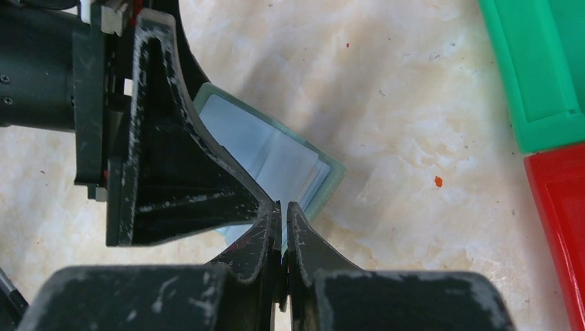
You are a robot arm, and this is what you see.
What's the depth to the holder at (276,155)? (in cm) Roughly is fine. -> 22 centimetres.
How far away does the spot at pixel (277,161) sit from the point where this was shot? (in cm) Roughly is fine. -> 22 centimetres.
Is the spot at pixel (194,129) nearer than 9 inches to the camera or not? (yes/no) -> Yes.
